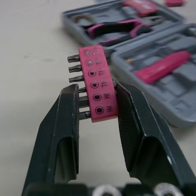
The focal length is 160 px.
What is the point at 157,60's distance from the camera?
0.737ft

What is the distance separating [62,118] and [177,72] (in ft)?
0.653

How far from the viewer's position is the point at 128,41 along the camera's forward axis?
9.72 inches

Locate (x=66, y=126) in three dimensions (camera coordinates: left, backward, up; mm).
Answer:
(12, -61, -11)

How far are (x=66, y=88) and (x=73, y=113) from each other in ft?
0.089

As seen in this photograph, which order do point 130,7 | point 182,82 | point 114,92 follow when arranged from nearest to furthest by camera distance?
point 114,92, point 182,82, point 130,7

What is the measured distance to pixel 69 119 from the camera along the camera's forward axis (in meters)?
0.063

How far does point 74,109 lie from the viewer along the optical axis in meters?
0.067

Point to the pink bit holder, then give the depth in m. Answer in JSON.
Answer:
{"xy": [97, 83], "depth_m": 0.092}

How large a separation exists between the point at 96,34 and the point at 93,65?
183 mm

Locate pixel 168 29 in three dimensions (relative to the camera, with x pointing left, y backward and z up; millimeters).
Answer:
(-123, -283, 121)

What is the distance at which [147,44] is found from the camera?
0.812 feet

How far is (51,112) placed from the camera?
0.068 m

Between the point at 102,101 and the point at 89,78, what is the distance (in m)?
0.016

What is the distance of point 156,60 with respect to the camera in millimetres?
224

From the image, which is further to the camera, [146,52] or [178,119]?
[146,52]

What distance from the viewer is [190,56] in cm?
24.1
